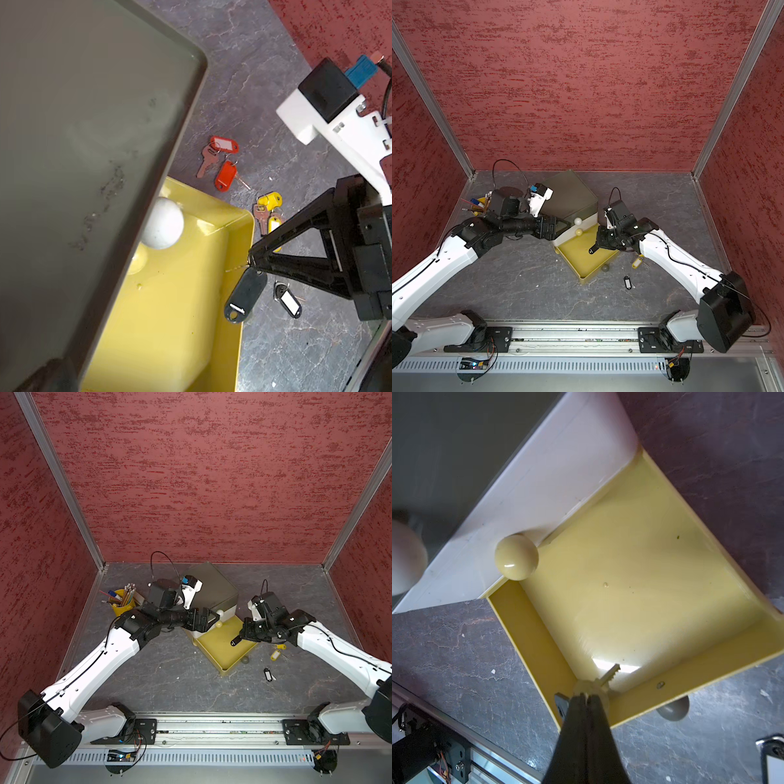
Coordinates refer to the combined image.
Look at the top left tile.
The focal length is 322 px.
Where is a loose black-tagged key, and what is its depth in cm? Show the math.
Location: (288, 301)
Edge pixels: (275, 284), (300, 315)
Apparent size = √((300 - 275)² + (315 - 284)²) = 40 px
True size ≈ 5.3 cm
Depth = focal length · true size / apparent size = 322 · 5.3 / 40 = 42.7 cm
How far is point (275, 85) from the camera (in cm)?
59.6
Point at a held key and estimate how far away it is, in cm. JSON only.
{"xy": [245, 294], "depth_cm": 26.3}
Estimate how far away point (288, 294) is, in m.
0.435
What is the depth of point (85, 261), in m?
0.134
